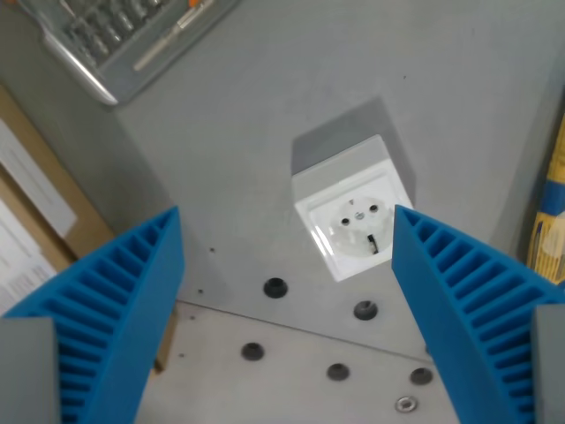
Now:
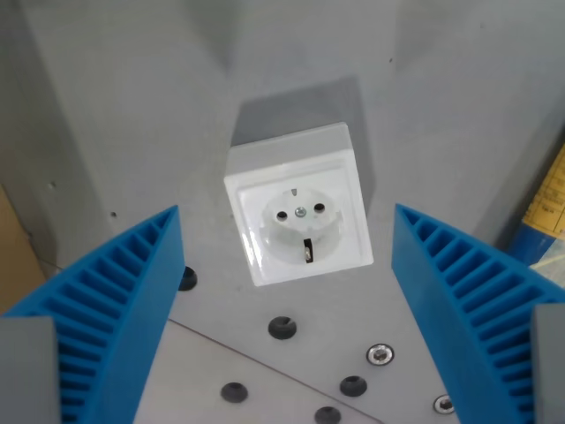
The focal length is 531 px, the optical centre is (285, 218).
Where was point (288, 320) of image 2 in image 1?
[369, 303]
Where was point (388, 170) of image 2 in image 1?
[423, 163]
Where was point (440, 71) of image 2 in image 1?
[447, 76]
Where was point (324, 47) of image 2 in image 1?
[348, 81]
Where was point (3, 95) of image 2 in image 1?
[112, 180]
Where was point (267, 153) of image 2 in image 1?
[323, 175]
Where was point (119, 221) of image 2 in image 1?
[217, 255]
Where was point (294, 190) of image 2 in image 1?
[351, 200]
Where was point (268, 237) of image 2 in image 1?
[338, 241]
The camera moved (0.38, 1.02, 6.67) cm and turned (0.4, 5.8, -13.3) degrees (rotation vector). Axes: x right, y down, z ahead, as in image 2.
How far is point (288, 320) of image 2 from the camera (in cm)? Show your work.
In image 1: (369, 303)
Lens distortion: small
With the camera's turn undone = (369, 303) rotated by (-0.4, -5.8, 13.3) degrees = (293, 317)
Disparity in x = 293 - 288 = 5 px, too small to triangulate
Estimated depth ≈ 33.2 cm
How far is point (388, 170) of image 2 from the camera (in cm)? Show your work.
In image 1: (423, 163)
Lens distortion: small
With the camera's turn undone = (423, 163) rotated by (-0.4, -5.8, 13.3) degrees = (376, 194)
Disparity in y = 194 - 170 = 24 px
Pixels from centre = 194 - 218 = -24 px
Depth = (focal length * move down - pixels from centre * move ahead) / disparity = (531 * 1.02 - (-24) * 6.67) / 24 = (541.62 - (-160.08)) / 24 = 701.7 / 24 = 29.2 cm
